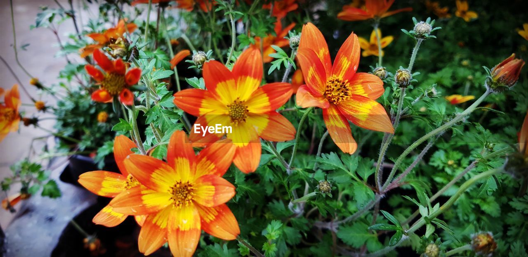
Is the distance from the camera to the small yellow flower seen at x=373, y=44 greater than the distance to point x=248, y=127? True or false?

True.

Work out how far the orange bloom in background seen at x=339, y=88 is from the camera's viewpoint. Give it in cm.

Approx. 13.3 centimeters.

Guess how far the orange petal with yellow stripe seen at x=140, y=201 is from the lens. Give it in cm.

Approx. 11.9 centimeters.

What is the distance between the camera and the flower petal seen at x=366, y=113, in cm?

Approx. 13.0 centimeters.

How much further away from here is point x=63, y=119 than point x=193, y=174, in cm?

Approx. 12.3 centimeters.

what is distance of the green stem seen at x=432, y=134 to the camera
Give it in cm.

Approx. 13.5 centimeters.

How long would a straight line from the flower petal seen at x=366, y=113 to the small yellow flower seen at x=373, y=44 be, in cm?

Approx. 12.4 centimeters.

